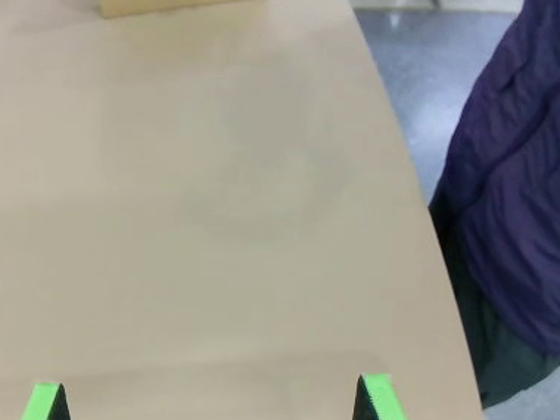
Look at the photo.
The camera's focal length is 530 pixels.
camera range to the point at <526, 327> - 61.1 centimeters
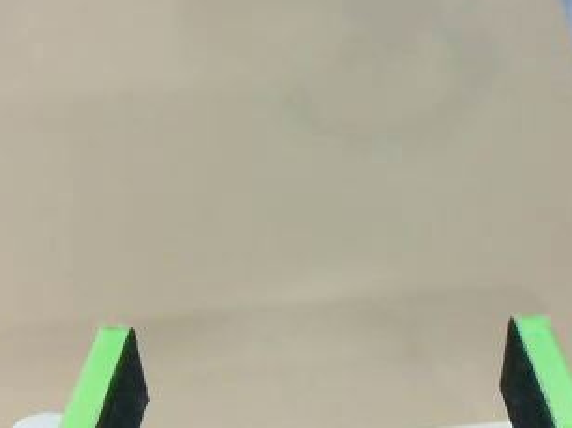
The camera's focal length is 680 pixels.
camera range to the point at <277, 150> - 54.2 centimeters
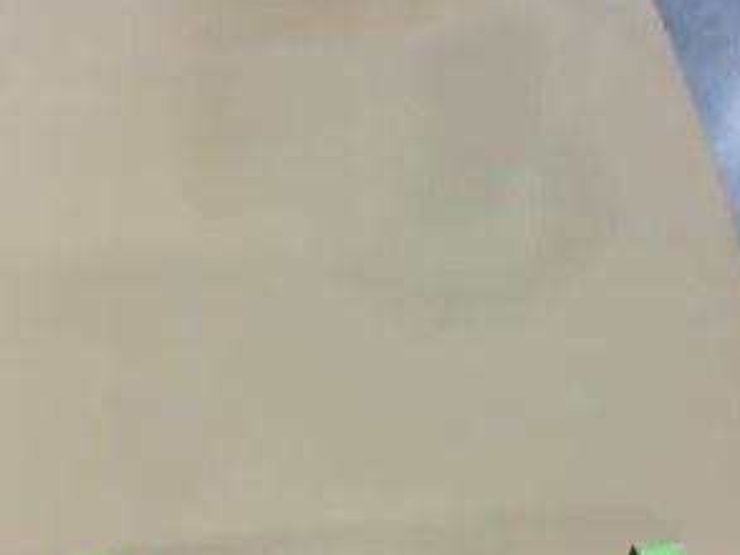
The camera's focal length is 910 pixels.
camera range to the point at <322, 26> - 66.9 centimeters
